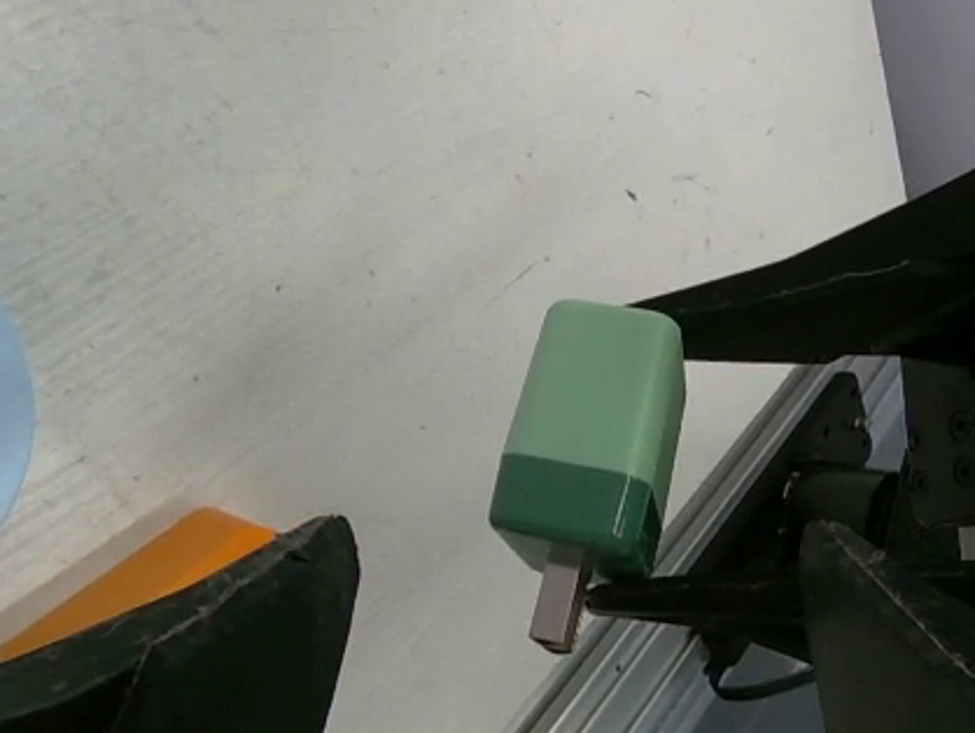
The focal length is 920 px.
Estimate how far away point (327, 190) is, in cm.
29.6
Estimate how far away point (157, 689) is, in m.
0.086
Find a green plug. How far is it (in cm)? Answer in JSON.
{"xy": [595, 428], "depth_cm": 15.9}
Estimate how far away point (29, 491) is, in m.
0.239
